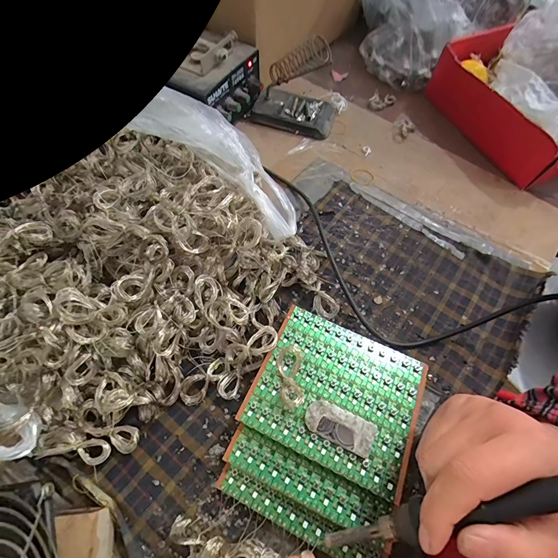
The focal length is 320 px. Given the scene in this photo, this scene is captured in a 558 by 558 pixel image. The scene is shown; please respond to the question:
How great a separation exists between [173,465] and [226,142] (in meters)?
0.27

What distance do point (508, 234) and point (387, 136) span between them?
198 millimetres

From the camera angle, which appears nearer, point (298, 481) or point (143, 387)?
point (298, 481)

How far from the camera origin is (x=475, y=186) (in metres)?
0.40

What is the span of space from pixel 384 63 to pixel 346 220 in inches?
11.77

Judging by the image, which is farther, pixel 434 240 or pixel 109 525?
pixel 434 240

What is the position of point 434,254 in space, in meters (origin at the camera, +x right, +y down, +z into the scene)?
(0.171, -0.026, 0.352)

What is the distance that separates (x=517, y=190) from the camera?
0.40 meters

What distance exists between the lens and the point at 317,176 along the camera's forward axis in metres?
0.40

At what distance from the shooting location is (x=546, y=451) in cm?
16.3

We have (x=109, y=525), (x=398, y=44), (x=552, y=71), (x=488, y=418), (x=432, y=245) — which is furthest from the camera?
(x=398, y=44)

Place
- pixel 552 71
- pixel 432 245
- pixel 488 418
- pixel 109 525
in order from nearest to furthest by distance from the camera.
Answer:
pixel 488 418
pixel 109 525
pixel 432 245
pixel 552 71

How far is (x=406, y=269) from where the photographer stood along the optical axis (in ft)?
1.12

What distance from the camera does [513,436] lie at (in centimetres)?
16.9

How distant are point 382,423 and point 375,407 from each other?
0.01 metres

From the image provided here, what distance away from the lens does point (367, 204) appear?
380mm

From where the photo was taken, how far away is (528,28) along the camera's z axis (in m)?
0.39

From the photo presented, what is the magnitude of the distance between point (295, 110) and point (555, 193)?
13.53 inches

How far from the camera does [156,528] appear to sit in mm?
228

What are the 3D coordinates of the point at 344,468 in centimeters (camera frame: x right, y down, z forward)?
(4.6, 13.4, 22.7)

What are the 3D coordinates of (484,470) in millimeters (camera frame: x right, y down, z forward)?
(102, 95, 159)

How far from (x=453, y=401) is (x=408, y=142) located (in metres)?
0.34
